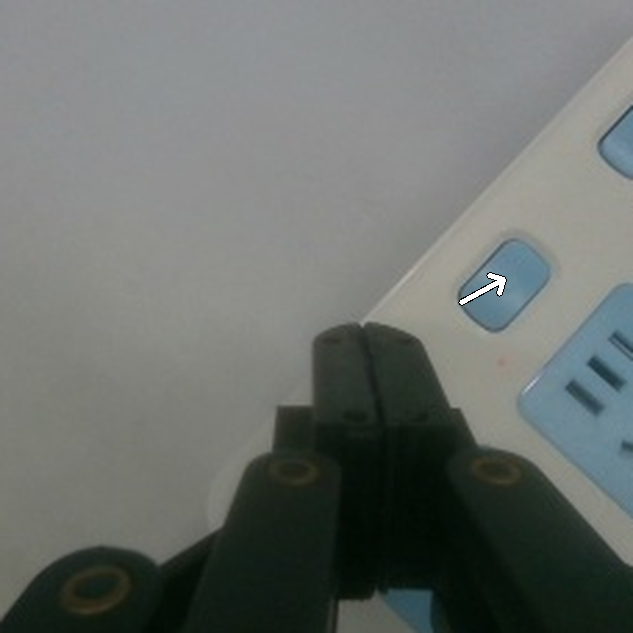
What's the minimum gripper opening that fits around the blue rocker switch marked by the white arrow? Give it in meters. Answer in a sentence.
The physical width of the blue rocker switch marked by the white arrow comes out to 0.011m.

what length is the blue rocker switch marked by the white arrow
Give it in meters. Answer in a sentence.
The true length of the blue rocker switch marked by the white arrow, not its pixel size, is 0.018m.

